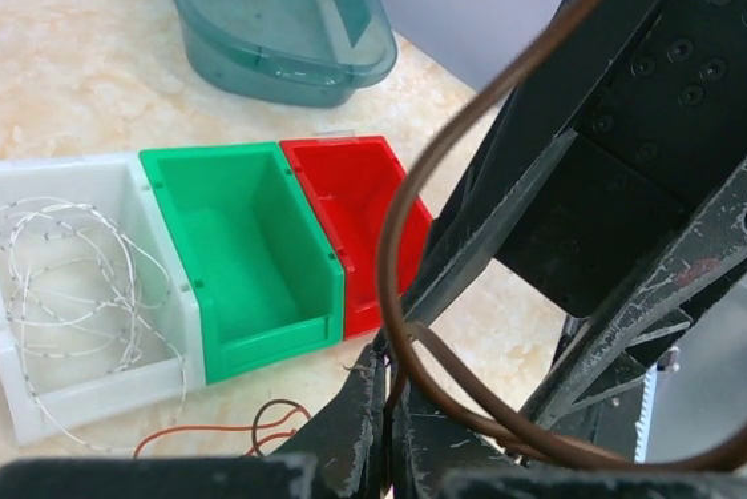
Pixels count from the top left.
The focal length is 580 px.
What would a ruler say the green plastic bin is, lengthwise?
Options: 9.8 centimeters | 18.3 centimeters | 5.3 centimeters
18.3 centimeters

